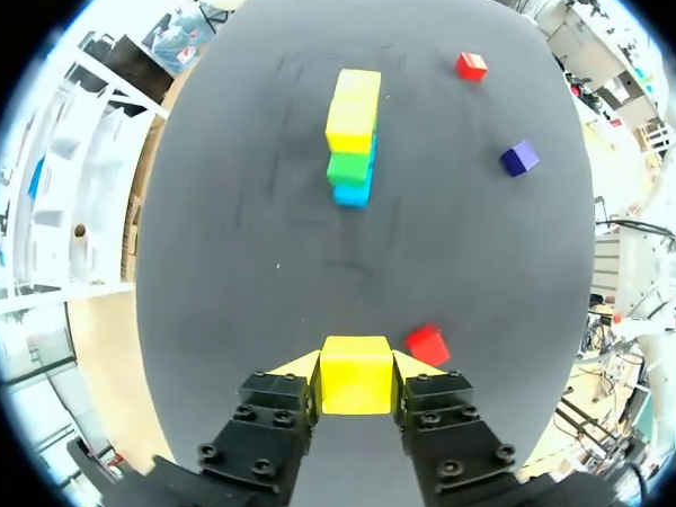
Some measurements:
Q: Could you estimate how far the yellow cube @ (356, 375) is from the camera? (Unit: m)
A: roughly 0.100 metres
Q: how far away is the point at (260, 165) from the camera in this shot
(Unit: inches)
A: roughly 9.5 inches
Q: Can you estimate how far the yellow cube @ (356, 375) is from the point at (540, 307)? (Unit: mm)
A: roughly 260 millimetres
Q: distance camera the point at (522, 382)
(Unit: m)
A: roughly 0.204 metres
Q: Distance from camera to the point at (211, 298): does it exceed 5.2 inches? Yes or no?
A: yes
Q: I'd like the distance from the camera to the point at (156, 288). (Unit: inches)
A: roughly 10.0 inches
